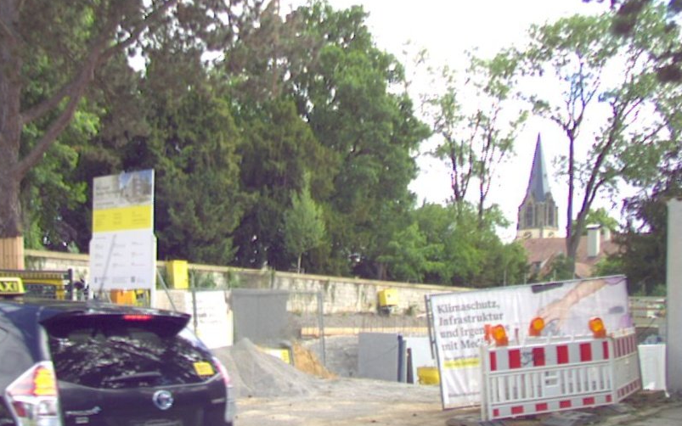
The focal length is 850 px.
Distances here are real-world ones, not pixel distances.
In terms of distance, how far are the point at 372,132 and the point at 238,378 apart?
165ft

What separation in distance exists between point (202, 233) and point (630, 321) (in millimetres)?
25936

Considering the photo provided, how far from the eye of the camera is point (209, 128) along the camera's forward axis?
139 feet

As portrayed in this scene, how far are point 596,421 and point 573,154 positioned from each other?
230 ft

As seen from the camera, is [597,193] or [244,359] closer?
[244,359]

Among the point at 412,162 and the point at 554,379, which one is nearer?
the point at 554,379

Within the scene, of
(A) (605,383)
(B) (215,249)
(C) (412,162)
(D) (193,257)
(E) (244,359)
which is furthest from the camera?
(C) (412,162)

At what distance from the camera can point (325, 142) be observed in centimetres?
5633

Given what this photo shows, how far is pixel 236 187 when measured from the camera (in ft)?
137

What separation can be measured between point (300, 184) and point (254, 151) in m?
3.75

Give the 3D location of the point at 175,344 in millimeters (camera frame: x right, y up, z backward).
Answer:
(-978, -755, -4892)

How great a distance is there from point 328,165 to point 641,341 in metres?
37.0

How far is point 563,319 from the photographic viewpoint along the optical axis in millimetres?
14103

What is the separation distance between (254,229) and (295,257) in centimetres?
311

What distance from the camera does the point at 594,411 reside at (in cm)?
1237

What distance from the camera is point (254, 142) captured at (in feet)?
158

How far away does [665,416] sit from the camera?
1202cm

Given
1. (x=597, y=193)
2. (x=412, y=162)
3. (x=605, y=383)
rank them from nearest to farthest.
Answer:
(x=605, y=383), (x=412, y=162), (x=597, y=193)

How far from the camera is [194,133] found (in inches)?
1617

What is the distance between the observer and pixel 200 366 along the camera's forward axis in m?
5.11

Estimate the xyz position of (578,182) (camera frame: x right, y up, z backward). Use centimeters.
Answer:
(2016, 232, -7738)

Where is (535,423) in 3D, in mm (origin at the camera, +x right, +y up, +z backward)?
(2561, -2731, -11569)
